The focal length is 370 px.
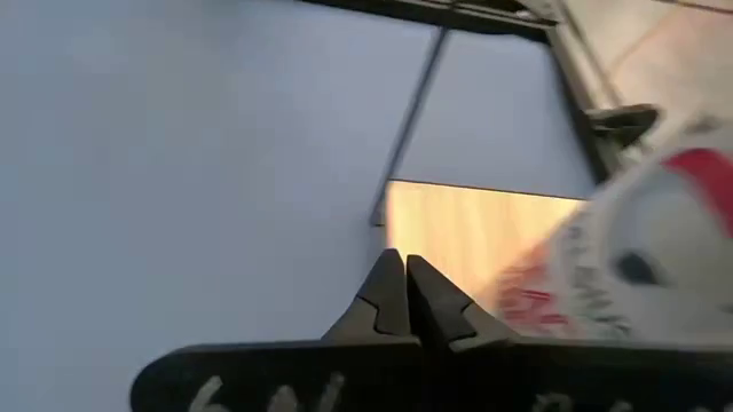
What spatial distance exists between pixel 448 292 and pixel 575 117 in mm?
340

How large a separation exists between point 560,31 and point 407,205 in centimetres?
33.6

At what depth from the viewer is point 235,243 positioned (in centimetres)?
23.2

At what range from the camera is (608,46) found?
2.155 metres

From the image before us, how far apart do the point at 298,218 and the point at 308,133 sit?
7.6cm

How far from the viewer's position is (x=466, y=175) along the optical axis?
29.6 cm

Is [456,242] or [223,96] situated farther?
[223,96]

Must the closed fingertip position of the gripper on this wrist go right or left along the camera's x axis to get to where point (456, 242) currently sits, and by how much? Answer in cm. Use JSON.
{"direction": "right", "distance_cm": 3.7}

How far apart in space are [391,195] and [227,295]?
0.365 ft

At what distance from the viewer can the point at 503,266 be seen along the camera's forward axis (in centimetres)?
20.5

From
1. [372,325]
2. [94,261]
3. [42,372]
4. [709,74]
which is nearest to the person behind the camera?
[372,325]

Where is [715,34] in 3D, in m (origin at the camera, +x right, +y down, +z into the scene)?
(2.335, -1.176, 2.500)

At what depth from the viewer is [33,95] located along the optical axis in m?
0.259

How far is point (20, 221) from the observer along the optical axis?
0.213 meters

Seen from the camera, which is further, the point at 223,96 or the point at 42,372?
the point at 223,96

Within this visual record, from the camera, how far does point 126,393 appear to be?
180 millimetres

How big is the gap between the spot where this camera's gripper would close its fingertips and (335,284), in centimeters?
12.8

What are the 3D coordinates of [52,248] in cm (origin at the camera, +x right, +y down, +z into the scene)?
(-18.1, 2.3, 20.9)

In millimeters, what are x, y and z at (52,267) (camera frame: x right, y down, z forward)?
(-176, 33, 204)

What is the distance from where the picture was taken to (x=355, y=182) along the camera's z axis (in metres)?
0.273

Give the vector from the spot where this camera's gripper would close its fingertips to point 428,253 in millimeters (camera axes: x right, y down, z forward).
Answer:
(21, 6, 91)

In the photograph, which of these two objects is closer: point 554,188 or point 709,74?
point 554,188

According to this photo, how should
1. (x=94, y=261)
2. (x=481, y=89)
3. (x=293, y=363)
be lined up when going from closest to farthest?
1. (x=293, y=363)
2. (x=94, y=261)
3. (x=481, y=89)

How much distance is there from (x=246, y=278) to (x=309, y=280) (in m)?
0.037

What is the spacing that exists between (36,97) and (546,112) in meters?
0.416

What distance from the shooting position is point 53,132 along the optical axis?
247 millimetres

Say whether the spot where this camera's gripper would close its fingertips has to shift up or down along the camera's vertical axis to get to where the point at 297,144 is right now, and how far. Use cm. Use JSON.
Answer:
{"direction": "up", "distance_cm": 6.6}
